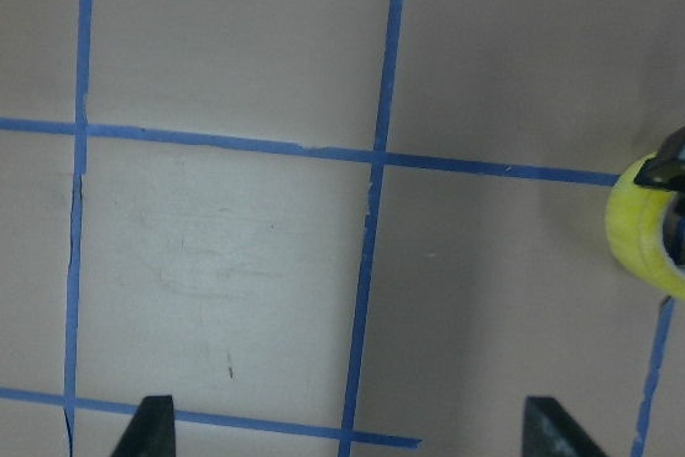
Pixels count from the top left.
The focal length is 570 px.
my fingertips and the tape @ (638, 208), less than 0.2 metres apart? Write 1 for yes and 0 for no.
0
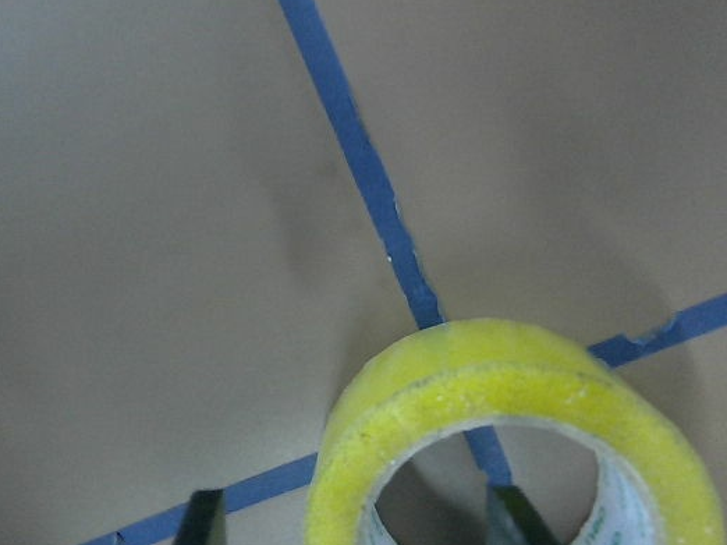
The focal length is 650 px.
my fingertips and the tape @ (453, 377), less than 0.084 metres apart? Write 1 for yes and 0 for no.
1
